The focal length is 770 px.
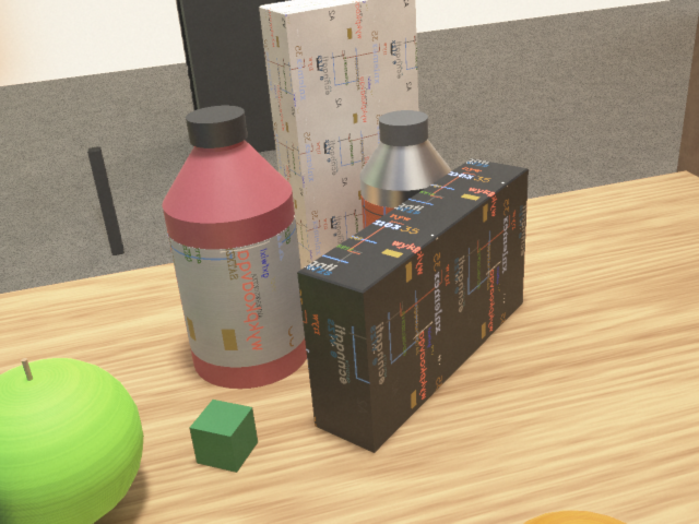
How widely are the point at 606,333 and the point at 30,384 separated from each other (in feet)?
1.04

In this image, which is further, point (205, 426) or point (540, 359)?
point (540, 359)

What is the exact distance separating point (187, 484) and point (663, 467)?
0.736 feet

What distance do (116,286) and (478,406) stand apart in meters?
0.28

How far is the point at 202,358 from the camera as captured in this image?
43.5cm

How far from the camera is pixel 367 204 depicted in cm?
48.2

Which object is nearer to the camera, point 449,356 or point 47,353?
point 449,356

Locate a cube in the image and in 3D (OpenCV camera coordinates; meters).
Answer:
(224, 435), at (-0.059, 0.082, 0.366)

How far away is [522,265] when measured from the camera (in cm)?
47.7

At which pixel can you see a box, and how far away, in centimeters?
(334, 103), 49.7 centimeters

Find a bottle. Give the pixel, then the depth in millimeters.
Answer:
(235, 255), 395 millimeters

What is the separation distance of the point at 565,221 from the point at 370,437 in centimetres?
29.3

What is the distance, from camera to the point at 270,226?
39.8cm

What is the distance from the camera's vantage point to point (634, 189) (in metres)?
0.64

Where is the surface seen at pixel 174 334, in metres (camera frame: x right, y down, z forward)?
(-0.111, 0.046, 0.490)

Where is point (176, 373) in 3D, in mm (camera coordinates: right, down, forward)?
(-101, 65, 452)

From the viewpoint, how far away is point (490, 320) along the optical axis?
1.500 feet

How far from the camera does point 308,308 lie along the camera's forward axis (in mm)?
364

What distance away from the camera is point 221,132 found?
0.39 metres
